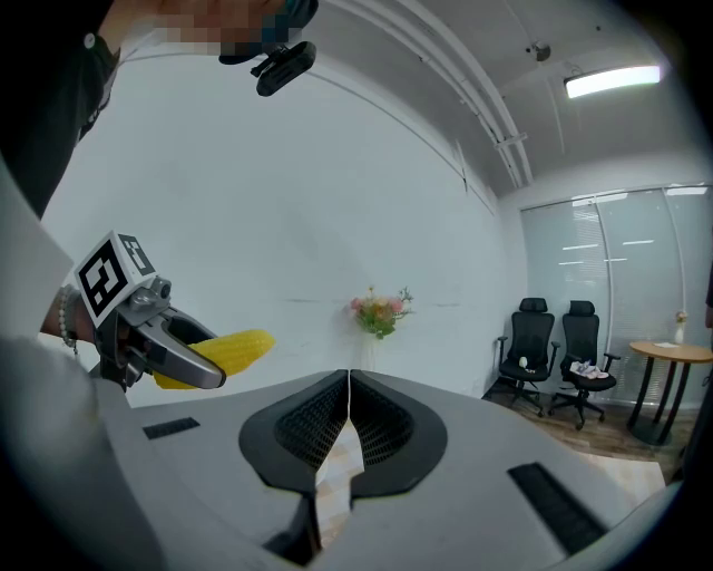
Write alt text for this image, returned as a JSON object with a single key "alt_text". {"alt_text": "Fisheye view from a gripper in a white-walled room, with another gripper holding corn at left, flowers in the middle, and chairs and a round table at right."}
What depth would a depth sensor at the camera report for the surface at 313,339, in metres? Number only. 0.499
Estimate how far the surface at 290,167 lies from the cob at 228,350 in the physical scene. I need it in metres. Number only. 0.556
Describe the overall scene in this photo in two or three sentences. A wide-angle view from a gripper shows its dark jaws in the foreground, with a second gripper on the left holding a yellow ear of corn. Behind them is a plain white wall with a bunch of flowers in front of it. To the right, two office chairs and a small round table stand beside a glass partition, under a lit ceiling lamp.
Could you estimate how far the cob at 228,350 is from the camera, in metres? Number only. 0.150
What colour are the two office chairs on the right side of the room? Black
